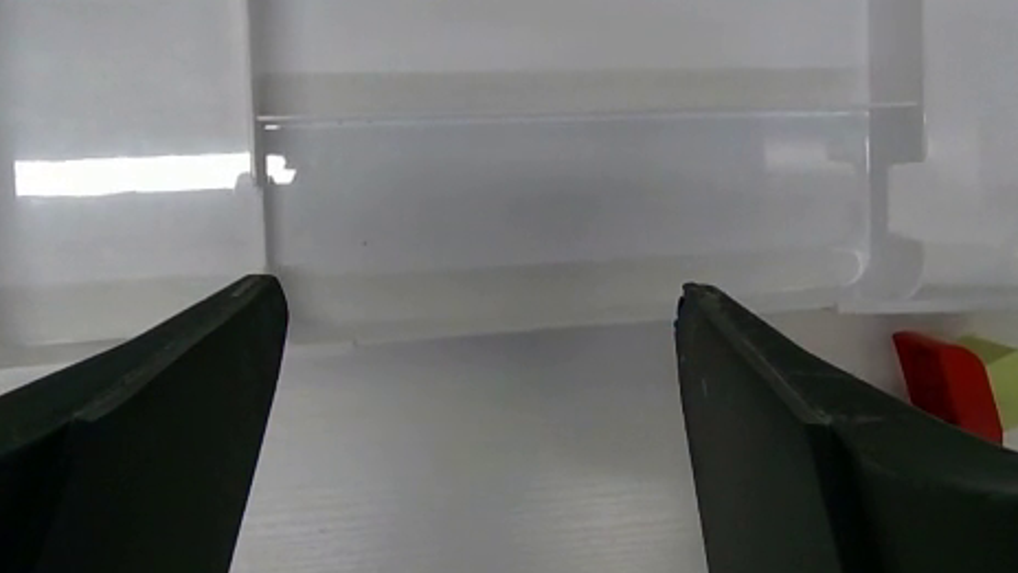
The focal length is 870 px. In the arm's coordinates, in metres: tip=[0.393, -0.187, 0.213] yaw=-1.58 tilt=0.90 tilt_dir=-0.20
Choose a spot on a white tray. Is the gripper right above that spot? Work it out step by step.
White tray: at (88, 218)
Going straight down, the gripper lands at: (375, 242)
Offset right in the image: about -0.106 m
Offset up in the image: about 0.008 m
Image right, in the arm's axes = (cos(yaw), sin(yaw)) = (cos(-1.58), sin(-1.58)) = (-0.009, -1.000)
Image up, in the arm's axes = (-sin(yaw), cos(yaw)) = (1.000, -0.009)
Move = offset right * image right + offset up * image up = -0.106 * (-0.009, -1.000) + 0.008 * (1.000, -0.009) = (0.009, 0.106) m
New position = tip + move = (0.393, -0.187) + (0.009, 0.106) = (0.402, -0.081) m
Length of the move = sqrt(0.009^2 + 0.106^2) = 0.106 m
Lined up (within 0.02 m)? 0.106 >= 0.02, so no
